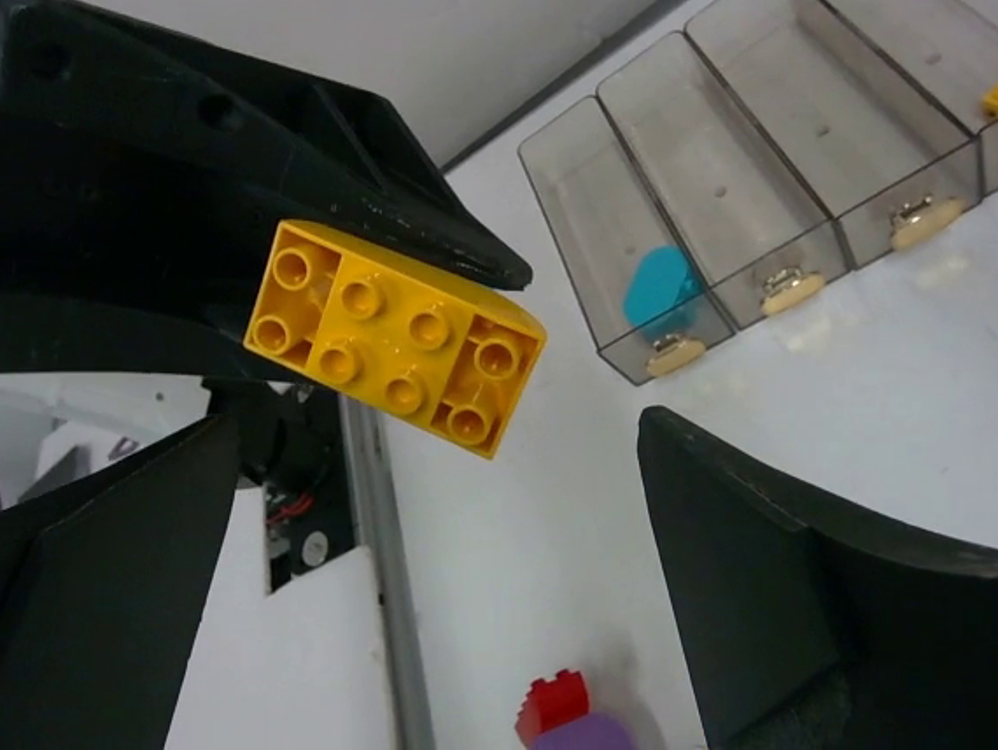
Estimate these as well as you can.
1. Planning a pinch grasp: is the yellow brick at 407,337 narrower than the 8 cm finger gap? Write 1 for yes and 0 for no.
1
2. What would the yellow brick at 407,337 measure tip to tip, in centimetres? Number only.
6.3
